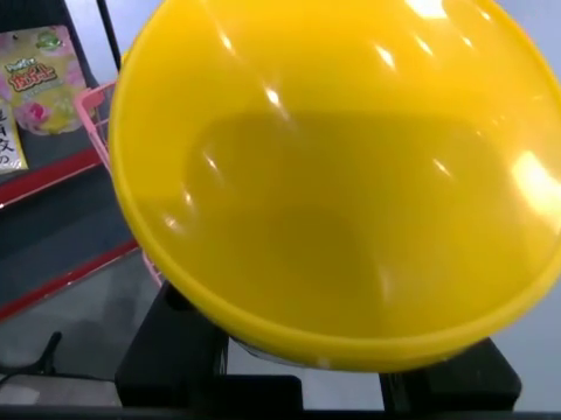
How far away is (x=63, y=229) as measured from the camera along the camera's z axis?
3.498 feet

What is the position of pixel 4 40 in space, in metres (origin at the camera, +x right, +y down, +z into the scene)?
(-0.465, -0.286, 0.625)

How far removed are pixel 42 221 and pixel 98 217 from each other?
152 millimetres

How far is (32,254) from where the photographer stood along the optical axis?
1.027 m

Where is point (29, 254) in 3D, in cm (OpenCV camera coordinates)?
(-69.5, 12.6, 102.6)

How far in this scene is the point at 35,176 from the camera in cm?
73.0

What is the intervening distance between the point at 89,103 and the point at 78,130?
0.219 m

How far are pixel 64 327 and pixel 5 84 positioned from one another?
0.686 m

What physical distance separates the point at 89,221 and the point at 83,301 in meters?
0.232

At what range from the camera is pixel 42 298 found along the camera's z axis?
1.027m

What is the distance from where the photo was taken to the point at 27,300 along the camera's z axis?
100.2 cm

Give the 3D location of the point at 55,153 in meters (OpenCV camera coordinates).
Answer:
(-0.449, -0.111, 0.743)

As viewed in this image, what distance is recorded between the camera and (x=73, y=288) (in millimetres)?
1080

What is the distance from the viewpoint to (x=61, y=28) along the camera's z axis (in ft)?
2.120

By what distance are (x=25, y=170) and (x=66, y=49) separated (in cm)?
24.6

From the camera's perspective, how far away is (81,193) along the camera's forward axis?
111.0cm

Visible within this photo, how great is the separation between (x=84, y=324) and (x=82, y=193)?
38.0 cm

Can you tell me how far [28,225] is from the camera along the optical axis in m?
1.051
